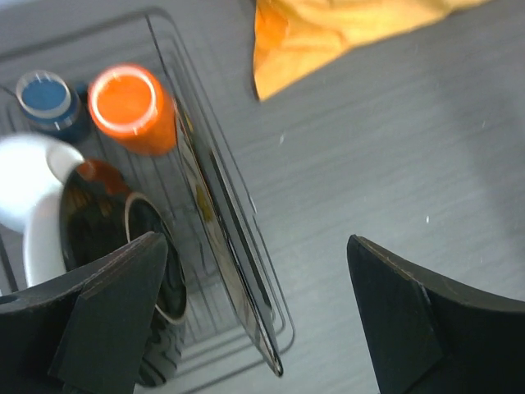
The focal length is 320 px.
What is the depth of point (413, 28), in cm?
48.6
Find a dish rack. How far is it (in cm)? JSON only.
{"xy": [219, 350], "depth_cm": 42.8}
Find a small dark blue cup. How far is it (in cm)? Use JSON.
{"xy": [55, 111], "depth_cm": 35.3}
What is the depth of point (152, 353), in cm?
27.6
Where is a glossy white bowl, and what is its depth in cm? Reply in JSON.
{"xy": [37, 163], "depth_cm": 32.9}
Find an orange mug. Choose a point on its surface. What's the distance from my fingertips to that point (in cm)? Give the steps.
Where the fingertips would meet: at (256, 238), depth ≈ 14.9 cm
Orange mug: at (132, 108), depth ≈ 34.9 cm
Ahead = object depth − fingertip depth = 34.9 − 14.9 = 20.0 cm
Right of the fingertips ≈ -13.9 cm
Down from the fingertips ≈ -11.6 cm
Straight-line distance = √(ahead² + right² + down²) = √(20.0² + (-13.9)² + (-11.6)²) = 27.0 cm
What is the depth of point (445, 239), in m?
0.463
